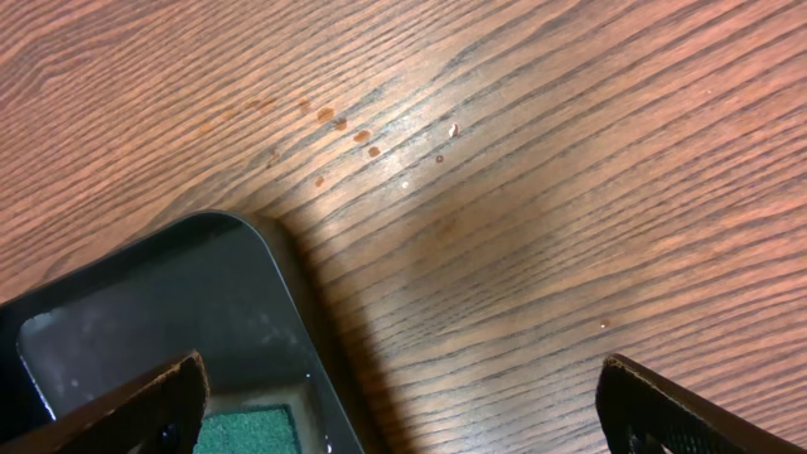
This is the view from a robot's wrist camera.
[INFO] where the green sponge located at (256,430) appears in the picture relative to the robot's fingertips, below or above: below
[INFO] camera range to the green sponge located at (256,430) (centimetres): 18.4
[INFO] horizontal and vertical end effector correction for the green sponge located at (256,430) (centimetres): left by 6.5, down by 9.0
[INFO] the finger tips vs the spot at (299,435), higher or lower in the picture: higher
